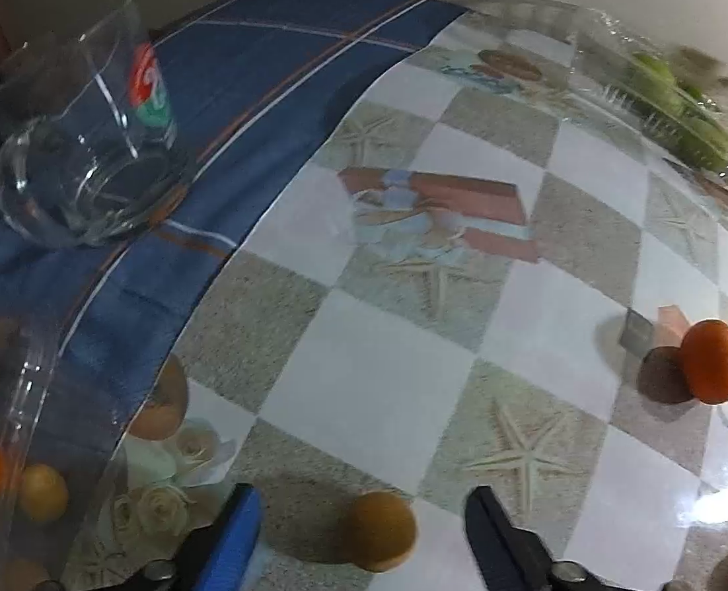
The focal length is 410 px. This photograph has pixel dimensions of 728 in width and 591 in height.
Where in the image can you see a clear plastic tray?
(22, 395)

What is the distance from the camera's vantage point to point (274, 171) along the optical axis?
0.208 metres

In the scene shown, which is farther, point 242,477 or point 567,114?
point 567,114

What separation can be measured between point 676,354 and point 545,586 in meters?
0.165

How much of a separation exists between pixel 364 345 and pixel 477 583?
10.2 cm

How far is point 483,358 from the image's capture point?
15.8 centimetres

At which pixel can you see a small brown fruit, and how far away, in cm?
(377,531), 10.9 cm

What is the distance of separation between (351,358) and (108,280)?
0.129 meters

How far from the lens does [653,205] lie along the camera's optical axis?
8.12 inches

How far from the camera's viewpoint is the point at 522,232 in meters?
0.189

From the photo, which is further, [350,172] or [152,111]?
[350,172]

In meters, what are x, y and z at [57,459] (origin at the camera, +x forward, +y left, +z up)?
(0.132, 0.138, -0.064)

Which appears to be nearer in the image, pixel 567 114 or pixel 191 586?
pixel 191 586

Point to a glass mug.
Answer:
[88, 144]

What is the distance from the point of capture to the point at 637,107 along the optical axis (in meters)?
0.255

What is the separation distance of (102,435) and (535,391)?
0.183 metres

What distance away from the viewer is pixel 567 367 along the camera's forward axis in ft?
0.516

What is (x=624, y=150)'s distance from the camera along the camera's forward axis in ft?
0.755

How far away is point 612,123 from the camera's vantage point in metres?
0.250

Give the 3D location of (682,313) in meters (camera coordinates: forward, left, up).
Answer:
(0.173, -0.174, 0.001)
